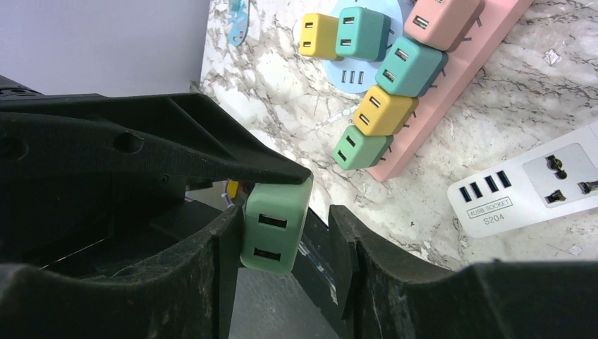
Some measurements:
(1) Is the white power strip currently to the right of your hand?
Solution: Yes.
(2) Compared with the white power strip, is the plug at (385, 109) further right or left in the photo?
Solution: left
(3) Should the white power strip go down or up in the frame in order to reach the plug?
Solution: up
